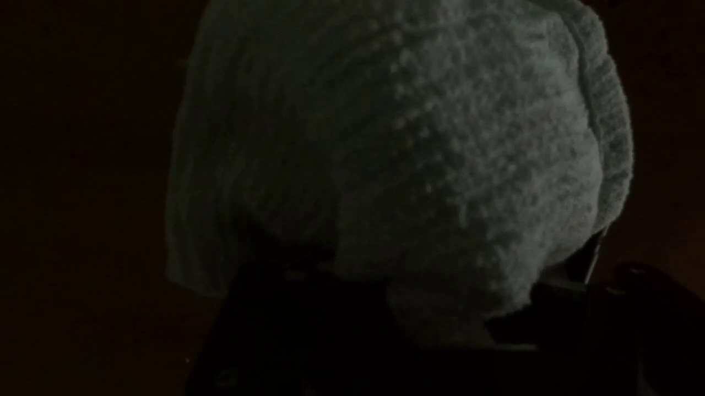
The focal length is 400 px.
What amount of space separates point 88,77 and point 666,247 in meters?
0.40

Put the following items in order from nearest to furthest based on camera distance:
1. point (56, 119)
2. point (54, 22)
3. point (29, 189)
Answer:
point (54, 22), point (56, 119), point (29, 189)

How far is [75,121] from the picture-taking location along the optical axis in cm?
25.0

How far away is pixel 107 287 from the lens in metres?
0.31

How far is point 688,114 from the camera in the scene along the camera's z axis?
0.25 metres

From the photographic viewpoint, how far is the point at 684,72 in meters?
0.24

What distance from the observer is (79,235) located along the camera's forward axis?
29.1cm

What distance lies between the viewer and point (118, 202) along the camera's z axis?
277 mm

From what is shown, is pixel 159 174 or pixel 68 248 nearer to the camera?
pixel 159 174

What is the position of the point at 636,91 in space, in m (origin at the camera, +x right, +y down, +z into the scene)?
(0.168, -0.065, 0.240)

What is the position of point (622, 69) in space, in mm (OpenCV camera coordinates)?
(156, -76, 235)

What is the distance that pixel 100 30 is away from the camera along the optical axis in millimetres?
226

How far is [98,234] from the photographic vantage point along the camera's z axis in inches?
11.40

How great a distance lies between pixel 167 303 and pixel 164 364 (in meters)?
0.07

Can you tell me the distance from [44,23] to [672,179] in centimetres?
39.4

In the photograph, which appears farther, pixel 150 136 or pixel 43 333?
pixel 43 333

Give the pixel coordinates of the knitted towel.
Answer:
(397, 155)

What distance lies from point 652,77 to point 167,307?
371 millimetres
